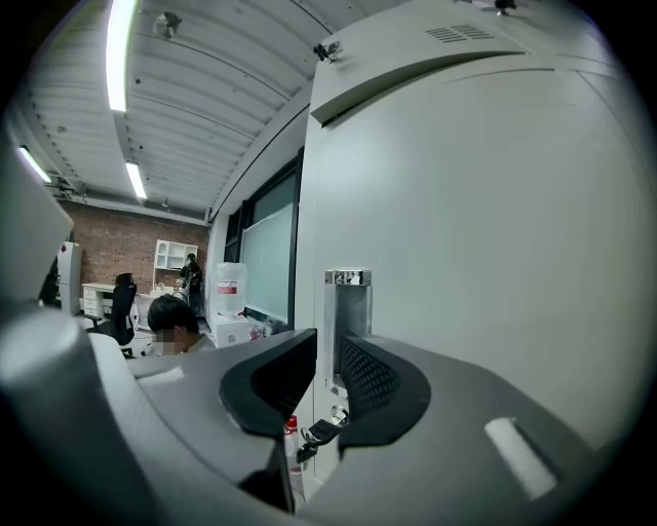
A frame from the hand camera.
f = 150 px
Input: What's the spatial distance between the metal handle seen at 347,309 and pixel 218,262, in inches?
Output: About 148.3in.
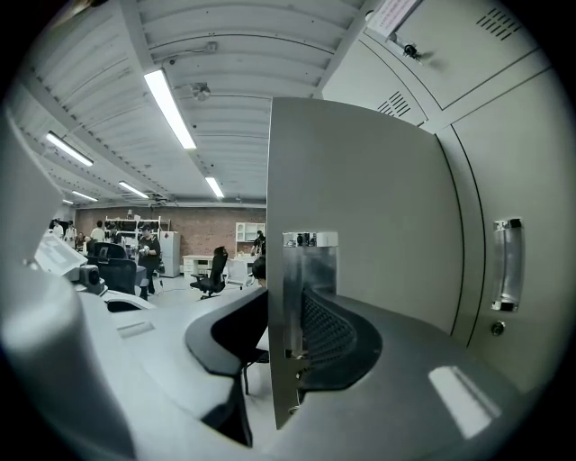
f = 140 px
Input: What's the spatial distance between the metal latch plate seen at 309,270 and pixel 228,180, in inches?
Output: About 152.8in.
